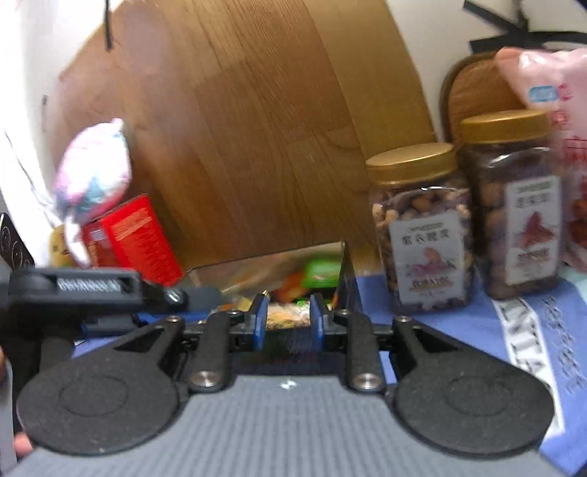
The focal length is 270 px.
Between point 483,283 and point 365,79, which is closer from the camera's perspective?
point 483,283

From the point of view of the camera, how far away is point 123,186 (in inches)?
13.69

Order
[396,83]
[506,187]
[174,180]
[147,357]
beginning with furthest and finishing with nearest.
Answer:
[174,180]
[396,83]
[506,187]
[147,357]

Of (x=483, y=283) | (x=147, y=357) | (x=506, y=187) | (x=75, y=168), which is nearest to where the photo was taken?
(x=147, y=357)

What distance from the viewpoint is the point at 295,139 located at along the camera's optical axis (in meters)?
0.31

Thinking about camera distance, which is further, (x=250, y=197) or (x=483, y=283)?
(x=250, y=197)

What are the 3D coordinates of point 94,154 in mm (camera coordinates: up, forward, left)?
(117, 301, 276)

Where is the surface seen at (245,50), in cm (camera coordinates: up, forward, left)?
(22.2, 26.7, 5.2)

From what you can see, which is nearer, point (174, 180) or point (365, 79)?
point (365, 79)

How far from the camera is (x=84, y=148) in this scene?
0.983 ft

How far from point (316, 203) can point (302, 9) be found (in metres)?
0.24

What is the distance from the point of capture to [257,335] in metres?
0.09

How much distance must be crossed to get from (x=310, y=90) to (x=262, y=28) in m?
0.10

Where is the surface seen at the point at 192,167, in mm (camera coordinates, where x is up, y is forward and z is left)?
(104, 382, 145)

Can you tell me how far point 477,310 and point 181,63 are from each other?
0.45 meters

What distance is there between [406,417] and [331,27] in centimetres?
32.0

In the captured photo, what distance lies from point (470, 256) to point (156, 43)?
47.4 cm

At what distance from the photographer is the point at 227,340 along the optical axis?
0.08 m

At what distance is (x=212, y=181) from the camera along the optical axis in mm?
380

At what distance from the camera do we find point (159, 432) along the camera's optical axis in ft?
0.12

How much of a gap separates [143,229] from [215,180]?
13.2 cm

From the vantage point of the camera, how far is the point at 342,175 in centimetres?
31.3

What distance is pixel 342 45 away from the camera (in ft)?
0.77
